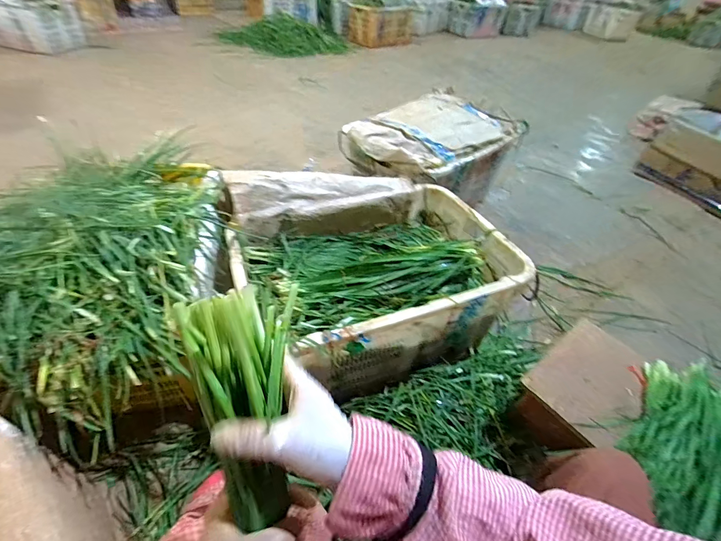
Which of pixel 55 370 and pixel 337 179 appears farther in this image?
pixel 337 179

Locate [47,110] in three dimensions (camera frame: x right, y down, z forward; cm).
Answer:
(-147.4, -75.3, 165.2)

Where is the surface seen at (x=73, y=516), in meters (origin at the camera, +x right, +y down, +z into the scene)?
(-0.476, 0.407, 0.581)

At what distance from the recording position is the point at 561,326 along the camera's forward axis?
4.158 ft

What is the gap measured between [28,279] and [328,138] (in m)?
1.623

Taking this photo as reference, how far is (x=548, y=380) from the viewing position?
0.749m

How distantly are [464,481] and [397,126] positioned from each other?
122.9 centimetres

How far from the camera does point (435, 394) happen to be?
85.9 cm

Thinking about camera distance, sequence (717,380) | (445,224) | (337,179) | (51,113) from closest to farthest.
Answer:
(337,179), (445,224), (717,380), (51,113)

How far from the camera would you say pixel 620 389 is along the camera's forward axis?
759 mm

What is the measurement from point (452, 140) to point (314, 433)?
1252 mm

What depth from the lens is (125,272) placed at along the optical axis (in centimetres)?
68.4

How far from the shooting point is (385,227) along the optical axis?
1.145 meters

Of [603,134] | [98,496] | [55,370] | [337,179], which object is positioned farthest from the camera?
[603,134]

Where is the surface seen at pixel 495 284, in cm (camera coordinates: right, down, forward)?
(31.3, 3.2, 81.2)

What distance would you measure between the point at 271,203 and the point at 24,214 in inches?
20.68

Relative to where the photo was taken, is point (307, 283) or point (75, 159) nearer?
point (307, 283)

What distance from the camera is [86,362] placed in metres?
0.598

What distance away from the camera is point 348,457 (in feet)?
0.828

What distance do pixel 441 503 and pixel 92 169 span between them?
3.953ft

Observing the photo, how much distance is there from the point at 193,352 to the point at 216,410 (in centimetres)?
4.6

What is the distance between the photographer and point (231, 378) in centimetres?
26.6

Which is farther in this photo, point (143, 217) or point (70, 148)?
point (70, 148)
